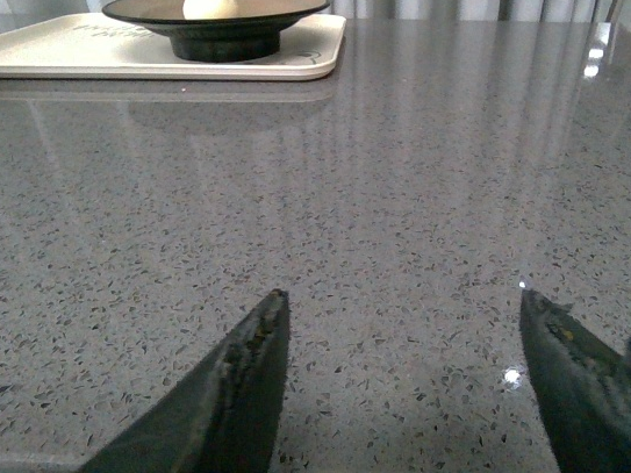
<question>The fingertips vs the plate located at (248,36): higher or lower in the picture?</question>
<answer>The fingertips are lower in the picture.</answer>
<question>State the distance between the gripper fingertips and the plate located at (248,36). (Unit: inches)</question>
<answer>The distance from the fingertips to the plate located at (248,36) is 15.4 inches.</answer>
